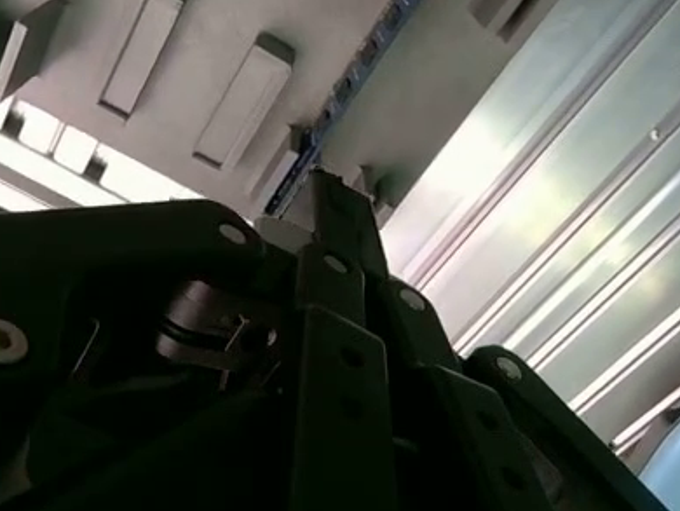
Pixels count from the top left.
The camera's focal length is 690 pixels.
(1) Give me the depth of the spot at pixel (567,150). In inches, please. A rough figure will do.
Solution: 12 in
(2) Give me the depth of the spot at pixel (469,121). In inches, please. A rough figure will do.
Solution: 12 in
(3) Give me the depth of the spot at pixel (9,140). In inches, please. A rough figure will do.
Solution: 12 in
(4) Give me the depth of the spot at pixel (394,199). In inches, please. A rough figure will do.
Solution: 12 in
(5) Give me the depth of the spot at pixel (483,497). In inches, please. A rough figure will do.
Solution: 3 in
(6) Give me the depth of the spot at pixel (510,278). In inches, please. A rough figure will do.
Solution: 13 in
